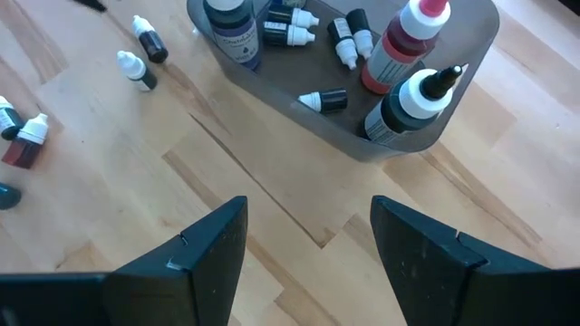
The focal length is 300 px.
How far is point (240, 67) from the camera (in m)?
0.227
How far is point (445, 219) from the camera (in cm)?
26.0
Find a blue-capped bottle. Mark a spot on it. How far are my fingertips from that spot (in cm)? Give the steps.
Where the fingertips would meet: at (317, 213), depth ≈ 10.9 cm
Blue-capped bottle: at (227, 23), depth ≈ 20.7 cm
Ahead = object depth - fingertip depth = 20.7 - 10.9 = 9.8 cm
Right of the fingertips ≈ -5.4 cm
Down from the fingertips ≈ -11.7 cm
Total distance = √(ahead² + right² + down²) = √(9.8² + (-5.4)² + (-11.7)²) = 16.2 cm
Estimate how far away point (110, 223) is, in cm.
25.1
